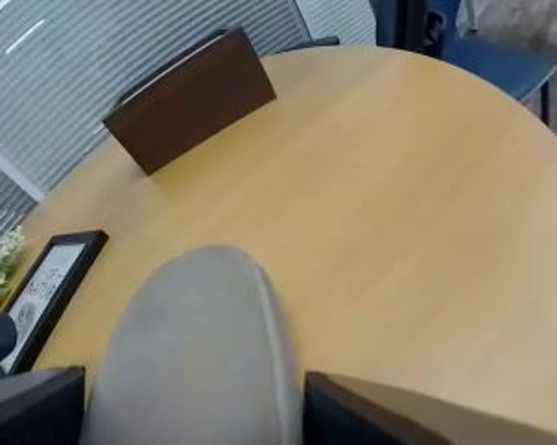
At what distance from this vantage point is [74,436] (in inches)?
2.19

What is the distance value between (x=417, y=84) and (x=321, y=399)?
27.3 cm

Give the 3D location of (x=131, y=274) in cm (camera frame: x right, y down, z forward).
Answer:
(-12.5, 4.5, 21.6)

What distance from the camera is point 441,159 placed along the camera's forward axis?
180 millimetres

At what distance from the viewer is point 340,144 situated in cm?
22.7

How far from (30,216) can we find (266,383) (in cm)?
78.4

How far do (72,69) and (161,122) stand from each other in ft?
1.77

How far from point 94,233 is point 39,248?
0.20 meters

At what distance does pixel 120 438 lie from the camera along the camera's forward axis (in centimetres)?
5.7

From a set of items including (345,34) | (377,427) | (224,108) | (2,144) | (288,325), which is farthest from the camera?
(345,34)

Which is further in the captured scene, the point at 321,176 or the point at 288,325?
the point at 321,176

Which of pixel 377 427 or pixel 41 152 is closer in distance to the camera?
pixel 377 427

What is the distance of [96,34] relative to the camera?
1.819 ft

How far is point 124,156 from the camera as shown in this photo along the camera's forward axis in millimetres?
457

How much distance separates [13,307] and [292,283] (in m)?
0.37

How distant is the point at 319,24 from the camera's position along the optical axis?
0.97 m

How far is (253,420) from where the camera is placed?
6.0 cm

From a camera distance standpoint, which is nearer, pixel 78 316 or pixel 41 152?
pixel 78 316

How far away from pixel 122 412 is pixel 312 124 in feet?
0.85

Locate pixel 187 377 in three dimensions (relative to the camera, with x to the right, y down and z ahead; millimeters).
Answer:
(-24, 44, 70)

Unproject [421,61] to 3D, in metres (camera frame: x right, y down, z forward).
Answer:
(0.155, -0.162, 0.272)

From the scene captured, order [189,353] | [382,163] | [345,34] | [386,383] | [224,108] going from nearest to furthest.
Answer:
[189,353]
[386,383]
[382,163]
[224,108]
[345,34]

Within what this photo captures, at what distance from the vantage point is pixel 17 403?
0.118 feet
